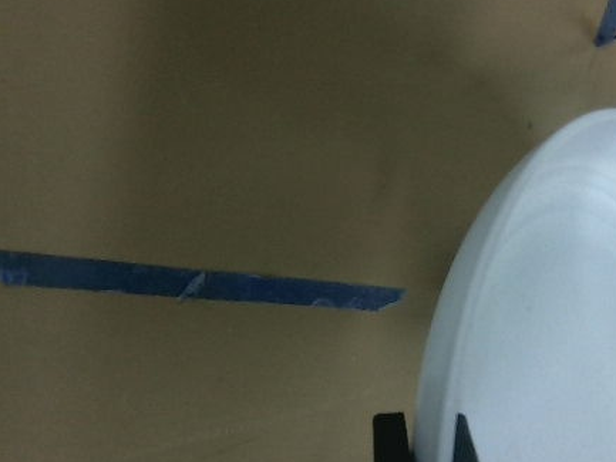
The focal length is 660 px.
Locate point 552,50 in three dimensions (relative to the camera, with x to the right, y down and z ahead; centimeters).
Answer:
(9.2, -6.8, 24.0)

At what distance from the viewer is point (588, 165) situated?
208 mm

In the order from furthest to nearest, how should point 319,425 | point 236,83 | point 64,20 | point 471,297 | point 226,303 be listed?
point 319,425, point 226,303, point 236,83, point 64,20, point 471,297

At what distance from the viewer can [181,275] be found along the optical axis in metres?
0.215

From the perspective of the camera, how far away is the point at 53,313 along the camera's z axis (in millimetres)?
205

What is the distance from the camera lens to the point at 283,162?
216mm

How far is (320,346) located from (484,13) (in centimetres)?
13.2

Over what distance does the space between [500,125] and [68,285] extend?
15.7 centimetres

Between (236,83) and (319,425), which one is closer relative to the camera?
(236,83)

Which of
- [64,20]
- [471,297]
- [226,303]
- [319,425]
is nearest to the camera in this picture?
[471,297]

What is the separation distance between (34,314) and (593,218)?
0.586 ft

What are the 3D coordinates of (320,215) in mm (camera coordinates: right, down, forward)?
(4, -5, 226)

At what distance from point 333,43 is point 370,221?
0.063 m

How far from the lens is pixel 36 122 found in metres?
0.186

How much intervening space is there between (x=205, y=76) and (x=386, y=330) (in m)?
0.115

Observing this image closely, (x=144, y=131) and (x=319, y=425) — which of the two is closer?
(x=144, y=131)

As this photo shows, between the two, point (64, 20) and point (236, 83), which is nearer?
point (64, 20)

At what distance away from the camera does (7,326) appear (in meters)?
0.201

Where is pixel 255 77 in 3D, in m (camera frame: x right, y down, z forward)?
(-0.016, -0.047, 0.204)

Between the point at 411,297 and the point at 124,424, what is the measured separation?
0.110m

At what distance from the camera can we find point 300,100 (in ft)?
0.692

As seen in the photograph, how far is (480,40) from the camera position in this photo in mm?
228

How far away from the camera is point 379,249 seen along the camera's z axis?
238 mm
